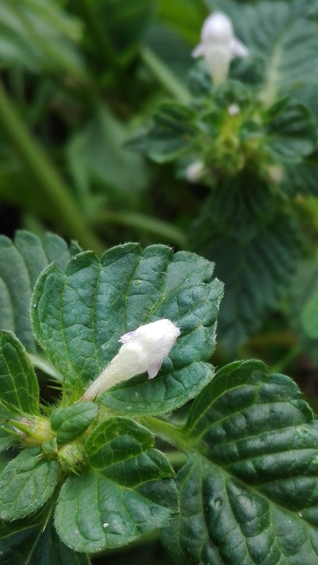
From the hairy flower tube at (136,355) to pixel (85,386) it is 1 centimetre.
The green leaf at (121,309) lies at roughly 11 centimetres from the camera.
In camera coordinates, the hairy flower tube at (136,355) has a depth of 11 centimetres.
